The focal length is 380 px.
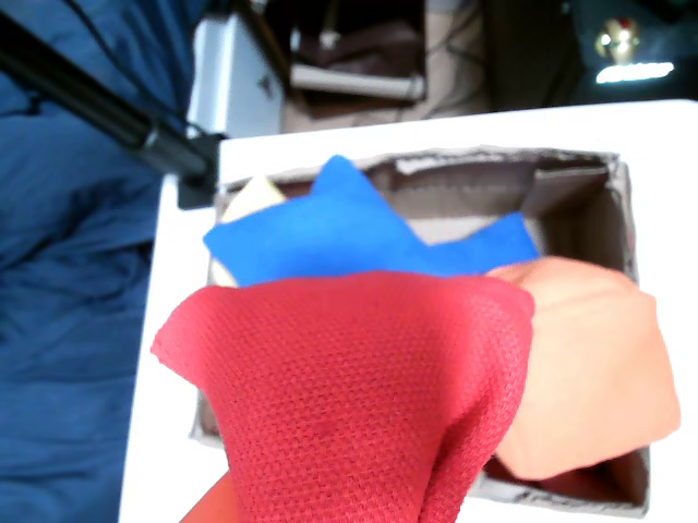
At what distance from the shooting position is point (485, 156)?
0.172m

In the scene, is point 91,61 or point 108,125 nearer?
point 108,125

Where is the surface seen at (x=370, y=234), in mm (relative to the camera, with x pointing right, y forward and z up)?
(10, 161, 14)

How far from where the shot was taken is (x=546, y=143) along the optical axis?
23.3 centimetres

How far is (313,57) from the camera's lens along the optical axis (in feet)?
2.124

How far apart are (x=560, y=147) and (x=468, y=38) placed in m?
0.615

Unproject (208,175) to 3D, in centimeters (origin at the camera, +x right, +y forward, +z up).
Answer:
(-10.4, 28.8, 7.0)

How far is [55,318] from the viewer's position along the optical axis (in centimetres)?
37.4

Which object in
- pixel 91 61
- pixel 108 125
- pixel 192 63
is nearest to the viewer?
pixel 108 125

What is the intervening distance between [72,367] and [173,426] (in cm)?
14.1

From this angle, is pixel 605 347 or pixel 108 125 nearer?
pixel 605 347

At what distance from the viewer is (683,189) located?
0.214m

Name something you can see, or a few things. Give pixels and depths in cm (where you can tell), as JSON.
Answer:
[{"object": "orange beanbag", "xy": [589, 372], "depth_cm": 12.0}, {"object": "blue beanbag", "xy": [349, 223], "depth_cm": 16.1}, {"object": "bag", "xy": [349, 393]}]

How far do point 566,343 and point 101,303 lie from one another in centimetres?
42.0

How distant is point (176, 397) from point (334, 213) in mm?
231

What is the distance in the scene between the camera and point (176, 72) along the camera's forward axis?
20.60 inches

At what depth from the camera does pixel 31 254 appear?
0.383 meters

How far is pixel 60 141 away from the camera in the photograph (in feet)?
1.249
